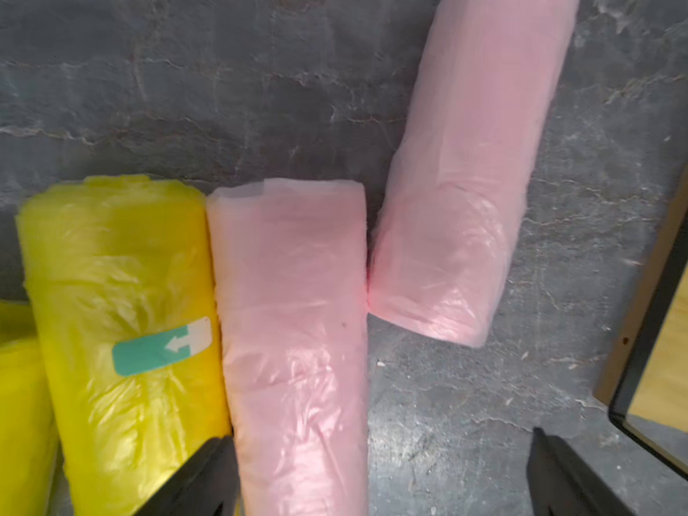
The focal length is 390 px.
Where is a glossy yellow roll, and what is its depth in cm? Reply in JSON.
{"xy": [113, 237], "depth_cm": 11.3}
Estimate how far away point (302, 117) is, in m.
0.160
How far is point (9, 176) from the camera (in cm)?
13.7
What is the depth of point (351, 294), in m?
0.135
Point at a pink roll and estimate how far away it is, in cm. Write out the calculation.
Position in the image: (454, 208)
Edges: (408, 116), (536, 150)
Apparent span = √((536 − 408)² + (150 − 116)²) = 132 px
Real span ≈ 4.9 cm
Depth = focal length × real span ÷ apparent span = 390 × 4.9 ÷ 132 = 14.5 cm
